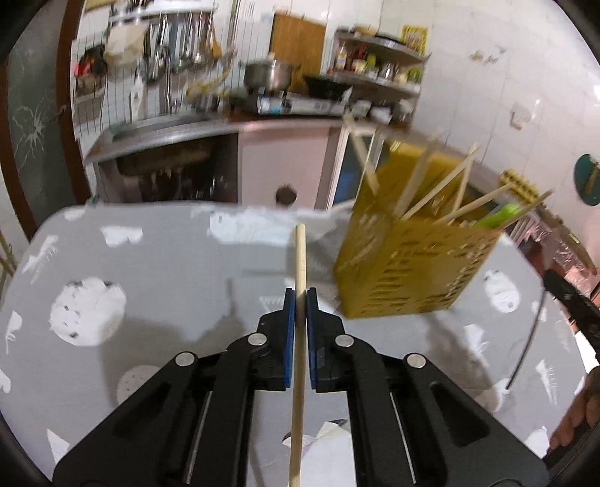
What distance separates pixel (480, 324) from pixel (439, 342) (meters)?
about 0.088 meters
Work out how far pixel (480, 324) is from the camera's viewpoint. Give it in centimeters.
about 22.7 centimeters
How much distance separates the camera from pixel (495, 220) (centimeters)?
about 17.5 centimeters
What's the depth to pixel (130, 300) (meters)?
about 0.194 meters
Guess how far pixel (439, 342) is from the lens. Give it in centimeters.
about 21.0 centimeters
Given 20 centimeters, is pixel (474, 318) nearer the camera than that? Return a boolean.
false
